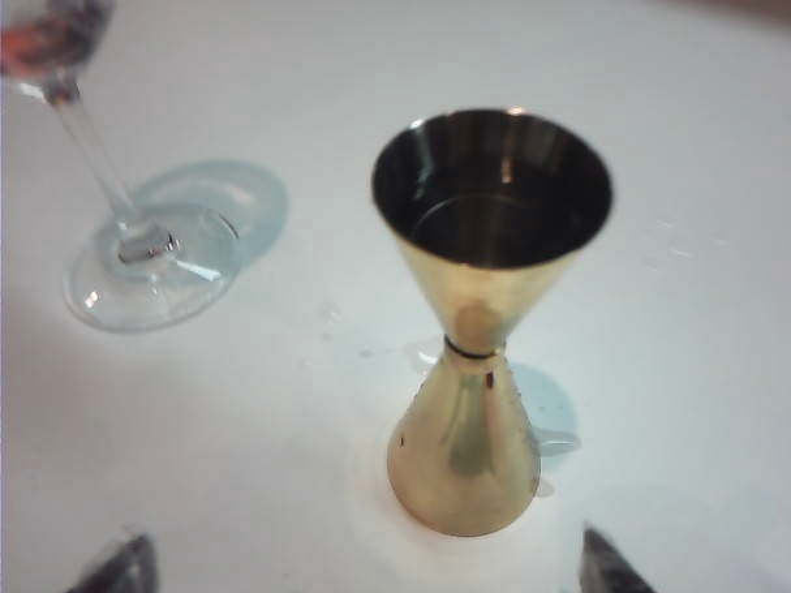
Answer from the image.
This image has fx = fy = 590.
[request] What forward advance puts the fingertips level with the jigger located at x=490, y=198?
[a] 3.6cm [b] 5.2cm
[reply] b
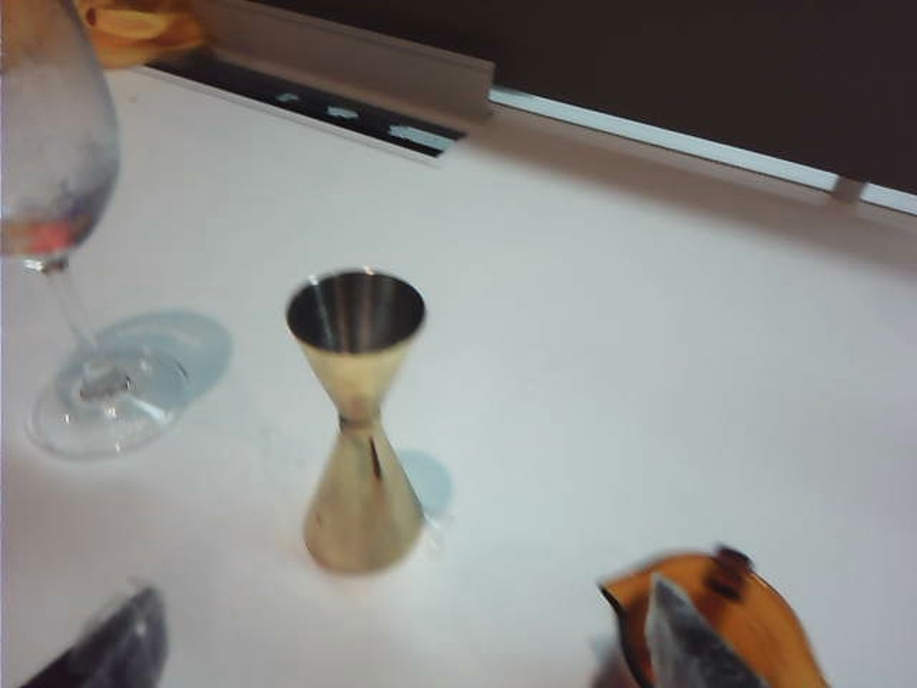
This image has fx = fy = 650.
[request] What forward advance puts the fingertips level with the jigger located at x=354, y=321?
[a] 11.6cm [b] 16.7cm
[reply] a
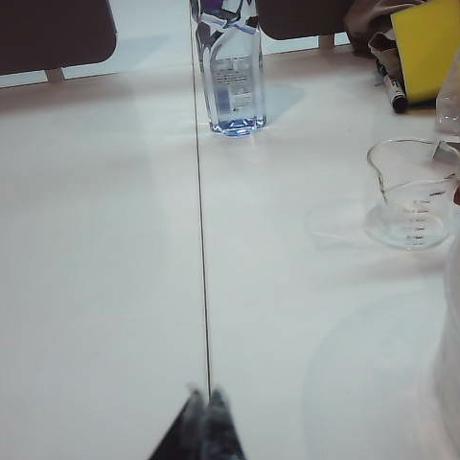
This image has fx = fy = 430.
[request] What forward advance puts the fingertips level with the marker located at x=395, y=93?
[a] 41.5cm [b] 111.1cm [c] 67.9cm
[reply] a
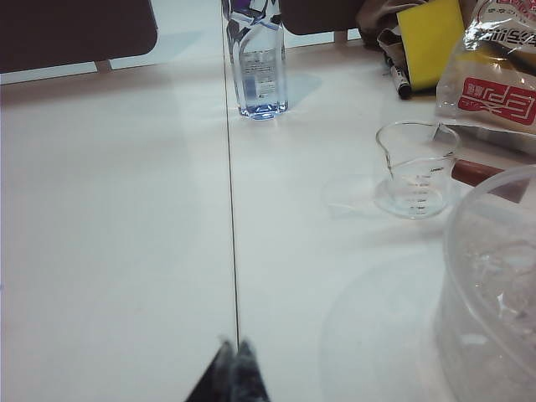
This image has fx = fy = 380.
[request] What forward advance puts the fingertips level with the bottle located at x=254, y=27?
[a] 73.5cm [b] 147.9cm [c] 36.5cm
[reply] c
